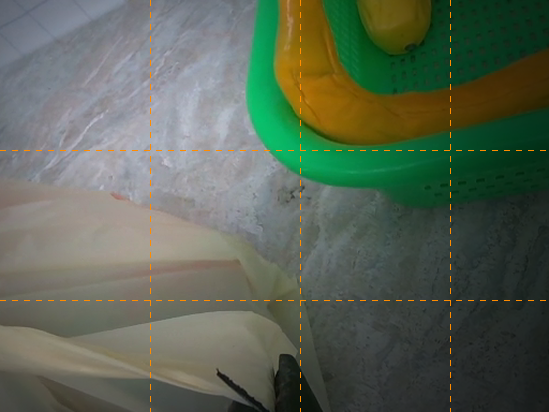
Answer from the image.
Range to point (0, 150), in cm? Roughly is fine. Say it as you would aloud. Fifty-two centimetres.
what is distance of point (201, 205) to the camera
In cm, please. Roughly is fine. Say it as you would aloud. Thirty-one centimetres.
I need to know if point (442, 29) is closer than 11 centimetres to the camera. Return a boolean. False
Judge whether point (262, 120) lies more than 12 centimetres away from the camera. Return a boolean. True
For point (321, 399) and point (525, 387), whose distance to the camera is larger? Point (321, 399).
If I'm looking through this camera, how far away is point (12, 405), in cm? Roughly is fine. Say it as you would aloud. Thirteen centimetres.
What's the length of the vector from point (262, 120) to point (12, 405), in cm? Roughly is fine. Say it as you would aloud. Fourteen centimetres.
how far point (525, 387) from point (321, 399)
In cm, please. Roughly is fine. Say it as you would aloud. Nine centimetres.
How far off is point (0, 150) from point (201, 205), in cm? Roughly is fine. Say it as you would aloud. Thirty-six centimetres.
